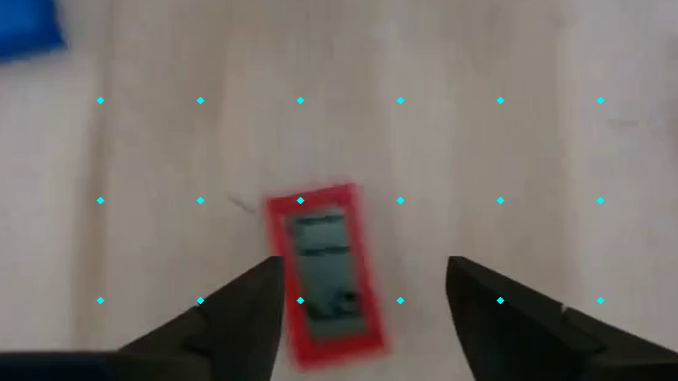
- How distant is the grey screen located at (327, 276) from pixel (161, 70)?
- 10 cm
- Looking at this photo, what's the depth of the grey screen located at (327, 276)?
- 14 cm
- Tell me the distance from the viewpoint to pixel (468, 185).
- 16 cm
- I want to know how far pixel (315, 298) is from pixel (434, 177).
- 6 cm
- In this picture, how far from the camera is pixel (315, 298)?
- 14 cm
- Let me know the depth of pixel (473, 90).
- 16 cm
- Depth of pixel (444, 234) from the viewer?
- 15 cm
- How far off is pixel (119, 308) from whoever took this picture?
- 14 cm
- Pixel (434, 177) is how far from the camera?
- 16 cm
